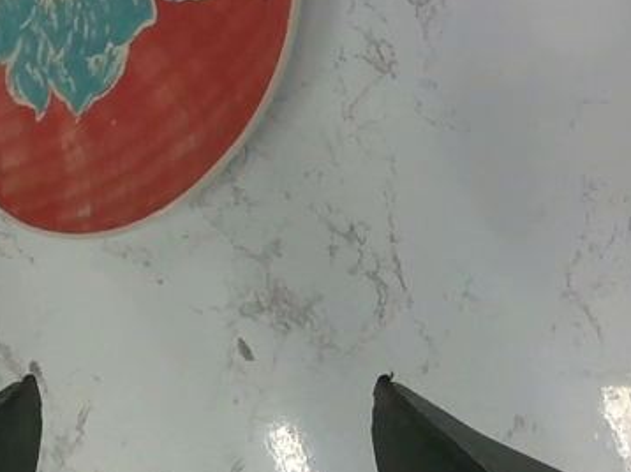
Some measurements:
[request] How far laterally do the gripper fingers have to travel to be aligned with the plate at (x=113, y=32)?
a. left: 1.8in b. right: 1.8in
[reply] a. left: 1.8in
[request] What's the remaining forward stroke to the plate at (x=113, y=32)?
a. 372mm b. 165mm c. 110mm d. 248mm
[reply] d. 248mm
